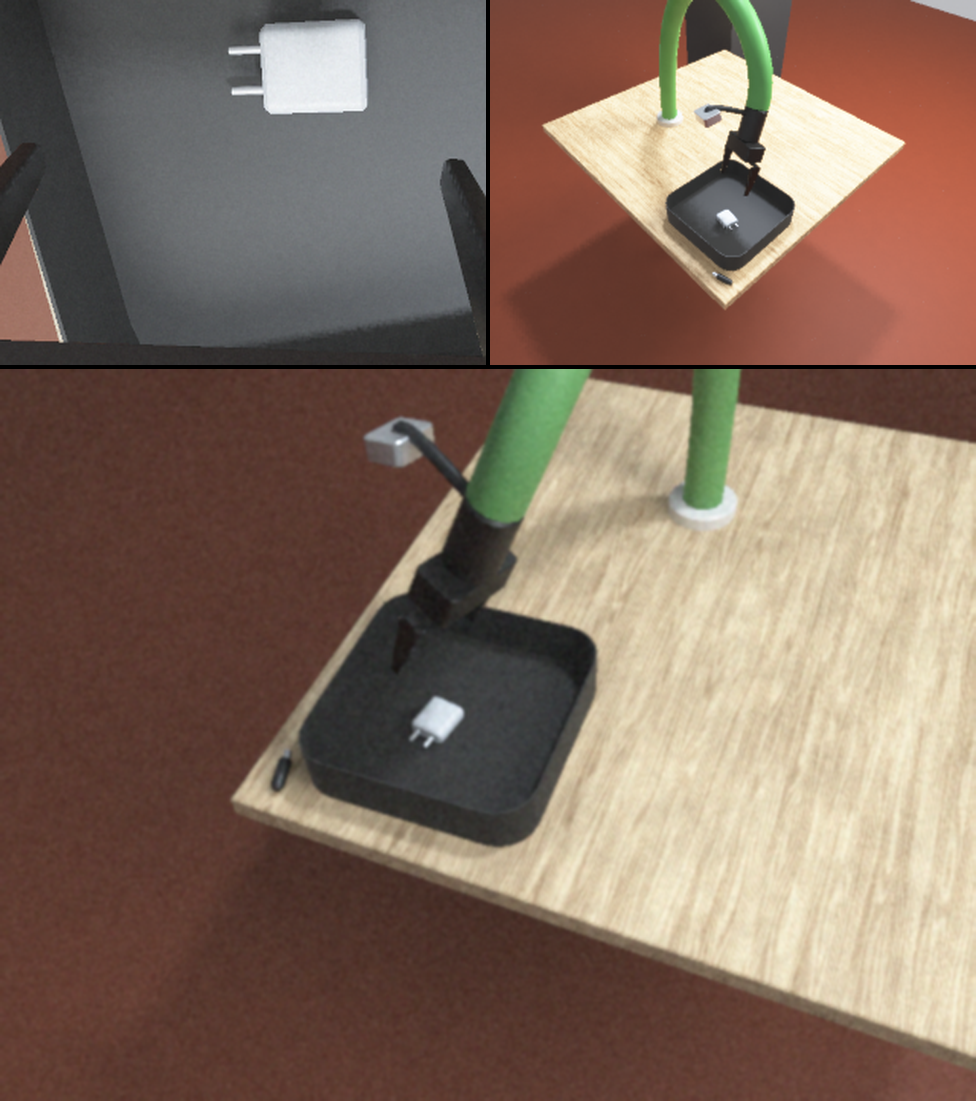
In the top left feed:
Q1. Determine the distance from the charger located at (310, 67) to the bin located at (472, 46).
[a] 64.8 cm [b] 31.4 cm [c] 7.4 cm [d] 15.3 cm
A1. c

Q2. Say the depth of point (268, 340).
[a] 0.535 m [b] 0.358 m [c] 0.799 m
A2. b

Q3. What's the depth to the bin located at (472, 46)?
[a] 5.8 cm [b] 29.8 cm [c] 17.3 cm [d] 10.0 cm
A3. b

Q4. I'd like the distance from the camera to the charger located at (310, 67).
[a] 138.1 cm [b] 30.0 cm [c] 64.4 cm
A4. b

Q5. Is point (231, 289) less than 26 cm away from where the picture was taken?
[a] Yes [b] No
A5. b

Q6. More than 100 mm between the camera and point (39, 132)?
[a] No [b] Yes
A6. b

